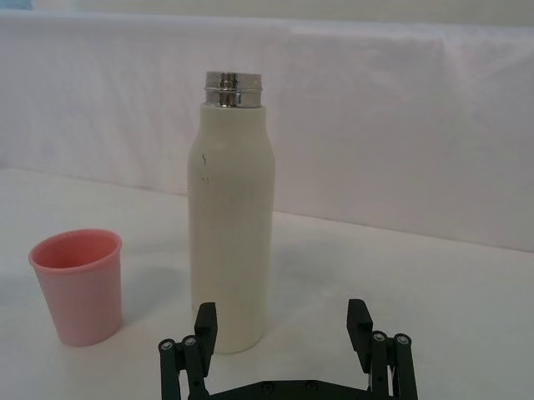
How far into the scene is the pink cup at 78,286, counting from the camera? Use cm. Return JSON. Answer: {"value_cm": 25.0}
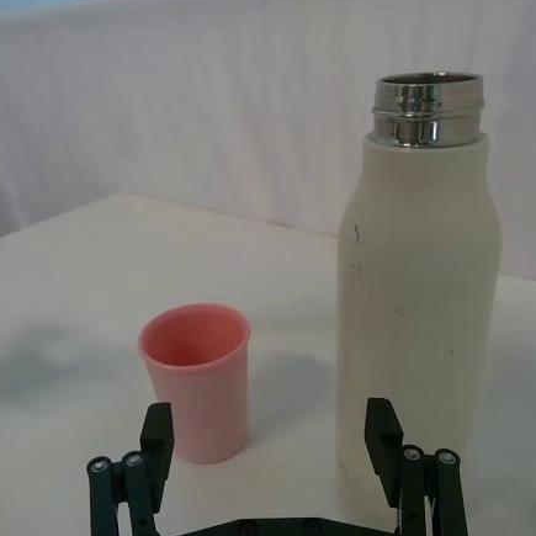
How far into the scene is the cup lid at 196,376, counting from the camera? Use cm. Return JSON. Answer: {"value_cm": 26.5}
